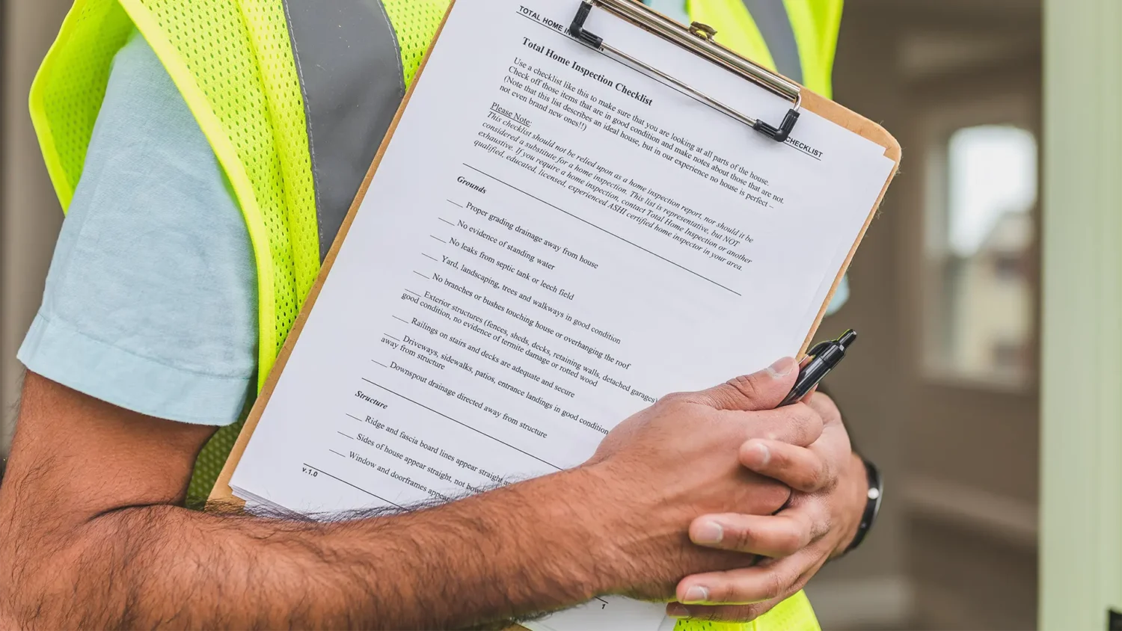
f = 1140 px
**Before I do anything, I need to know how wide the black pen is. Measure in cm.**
1.2 centimetres

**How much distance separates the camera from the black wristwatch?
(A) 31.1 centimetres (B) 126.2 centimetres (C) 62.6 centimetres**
(C) 62.6 centimetres

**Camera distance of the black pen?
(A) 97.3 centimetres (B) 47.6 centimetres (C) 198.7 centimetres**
(B) 47.6 centimetres

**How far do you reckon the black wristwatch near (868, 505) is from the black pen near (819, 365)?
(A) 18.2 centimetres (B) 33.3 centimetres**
(A) 18.2 centimetres

